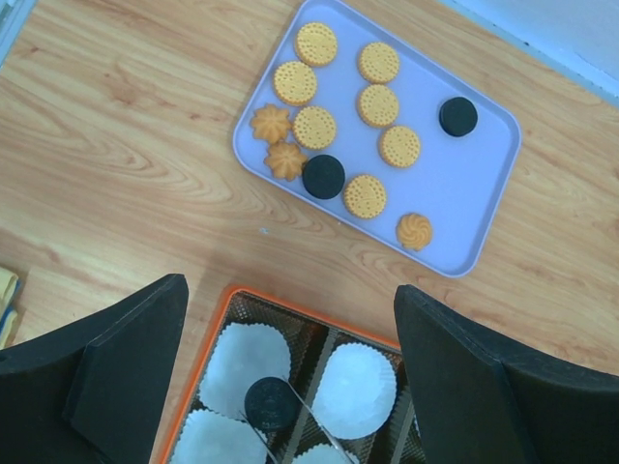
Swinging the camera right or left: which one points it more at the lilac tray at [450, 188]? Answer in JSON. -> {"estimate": "right"}
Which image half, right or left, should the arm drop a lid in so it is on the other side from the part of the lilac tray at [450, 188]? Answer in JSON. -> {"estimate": "left"}
